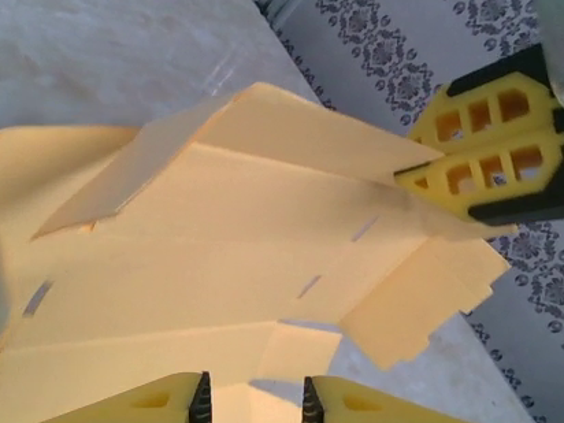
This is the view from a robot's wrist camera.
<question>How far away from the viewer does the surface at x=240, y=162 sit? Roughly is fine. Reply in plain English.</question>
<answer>In camera coordinates, the surface at x=240, y=162 has a depth of 7 inches.</answer>
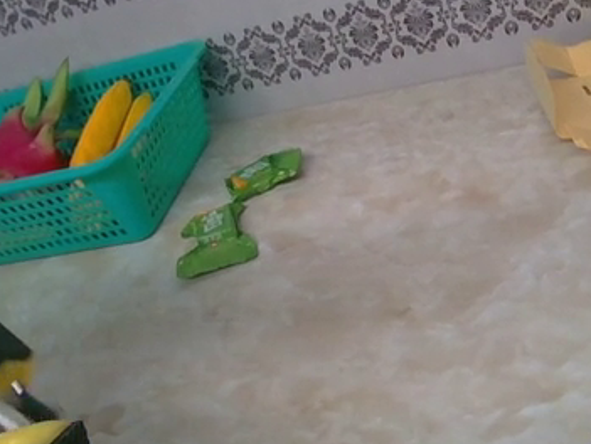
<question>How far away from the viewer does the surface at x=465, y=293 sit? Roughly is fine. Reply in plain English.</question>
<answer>In camera coordinates, the surface at x=465, y=293 has a depth of 17 inches.</answer>
